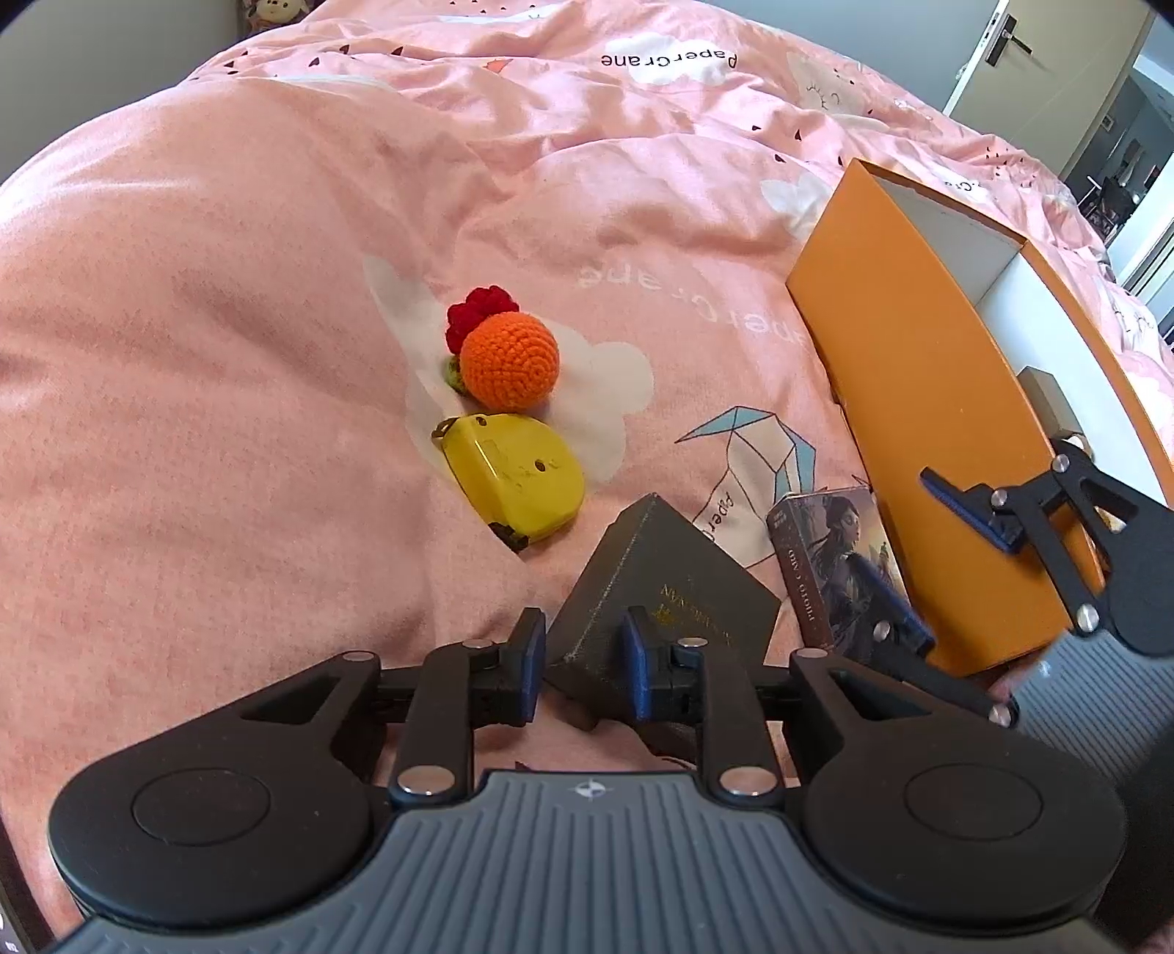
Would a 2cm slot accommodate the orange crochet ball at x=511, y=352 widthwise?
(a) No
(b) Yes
a
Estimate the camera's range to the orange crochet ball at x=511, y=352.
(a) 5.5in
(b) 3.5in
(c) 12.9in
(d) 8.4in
d
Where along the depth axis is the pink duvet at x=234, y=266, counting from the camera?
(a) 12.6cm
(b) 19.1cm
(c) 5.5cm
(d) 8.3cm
a
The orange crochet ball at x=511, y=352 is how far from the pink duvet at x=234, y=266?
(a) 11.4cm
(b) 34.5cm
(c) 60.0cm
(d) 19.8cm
a
